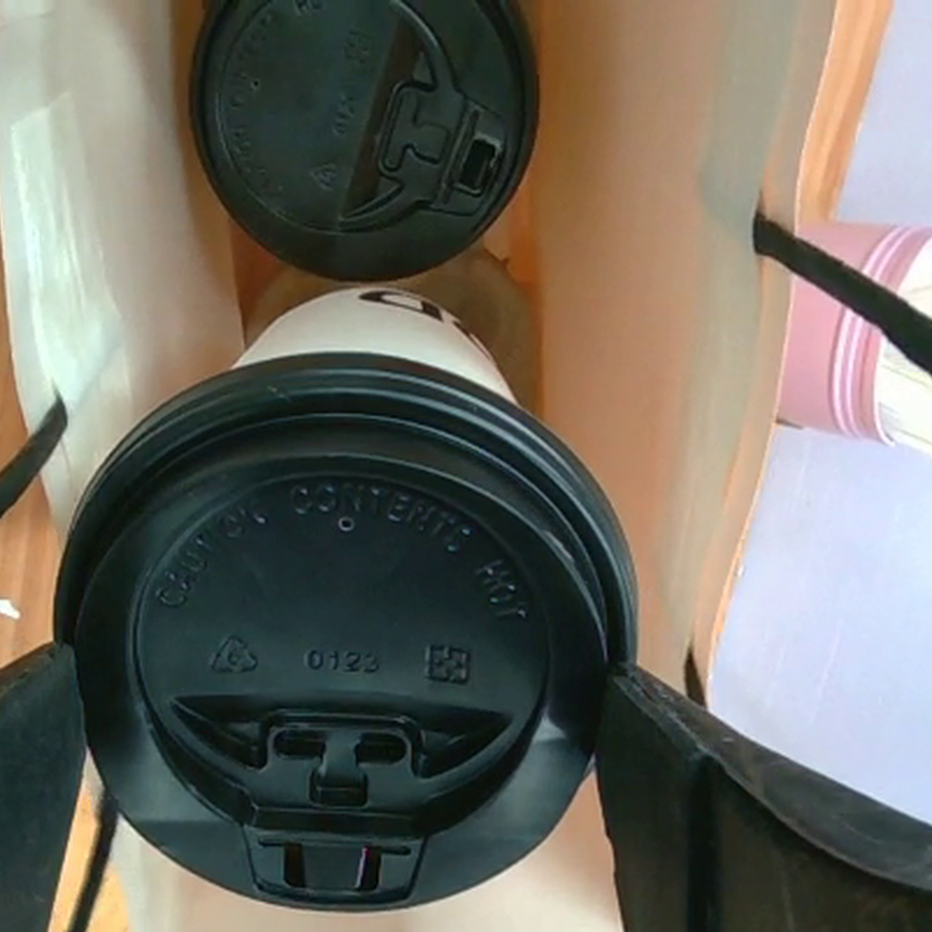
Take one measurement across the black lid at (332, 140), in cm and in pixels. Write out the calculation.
True span ≈ 6.7 cm
Edges: (196, 140), (533, 140)
Span in the image = 533 - 196 = 337 px
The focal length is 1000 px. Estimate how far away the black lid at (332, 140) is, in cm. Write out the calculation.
Depth = focal length · true span / span in the image = 1000 · 6.7 / 337 = 19.9 cm
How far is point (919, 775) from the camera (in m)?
0.69
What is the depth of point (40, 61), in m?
0.17
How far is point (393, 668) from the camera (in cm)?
13.8
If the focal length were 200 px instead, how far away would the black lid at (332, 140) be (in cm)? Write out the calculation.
Depth = focal length · true span / span in the image = 200 · 6.7 / 337 = 4.0 cm
